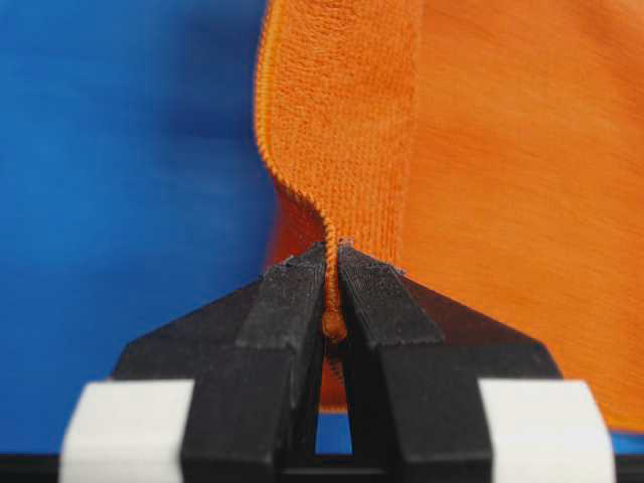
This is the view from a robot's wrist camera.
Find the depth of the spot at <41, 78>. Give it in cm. About 25.7 cm
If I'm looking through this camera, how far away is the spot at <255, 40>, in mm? About 264 mm
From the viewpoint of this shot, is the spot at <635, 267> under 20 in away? Yes
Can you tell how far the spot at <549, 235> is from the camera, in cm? About 23.0 cm
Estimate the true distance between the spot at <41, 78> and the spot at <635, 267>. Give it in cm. About 23.9 cm
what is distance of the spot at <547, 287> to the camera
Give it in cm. About 22.4 cm
